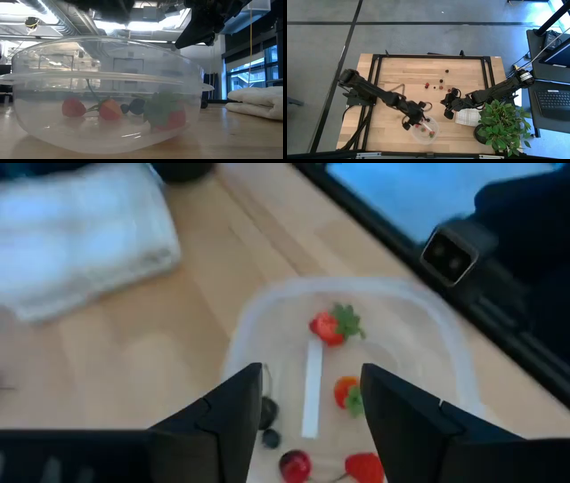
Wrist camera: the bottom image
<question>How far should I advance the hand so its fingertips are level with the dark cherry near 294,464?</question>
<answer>The dark cherry near 294,464 is 5.8 cm ahead.</answer>
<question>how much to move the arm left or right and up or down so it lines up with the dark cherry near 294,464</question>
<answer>Just 0.6 cm to the left and 10.3 cm down.</answer>
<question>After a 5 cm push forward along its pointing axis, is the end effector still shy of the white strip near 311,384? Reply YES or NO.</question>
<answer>YES</answer>
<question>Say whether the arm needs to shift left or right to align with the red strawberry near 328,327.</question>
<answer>That's right.</answer>
